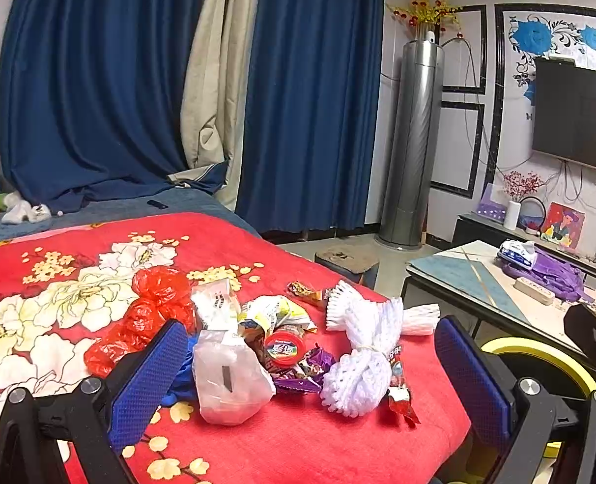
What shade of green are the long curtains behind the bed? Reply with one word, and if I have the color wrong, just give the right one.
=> Blue
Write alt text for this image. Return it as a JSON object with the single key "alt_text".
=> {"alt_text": "Plastic bags, wrappers and a bundle of white netting on a red floral blanket, with a gripper's jaws on either side"}
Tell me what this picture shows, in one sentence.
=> A gripper with blue pads faces a bed with a red floral blanket, where plastic bags, shiny wrappers and white netted material are piled up, in a room with a tall silver cylinder and a wall-mounted screen.
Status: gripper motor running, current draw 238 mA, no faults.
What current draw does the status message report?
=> 238 mA
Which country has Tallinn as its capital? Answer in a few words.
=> Estonia
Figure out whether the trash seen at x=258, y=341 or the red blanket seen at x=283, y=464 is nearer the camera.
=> the red blanket
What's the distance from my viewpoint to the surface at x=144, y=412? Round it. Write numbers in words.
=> seven centimetres
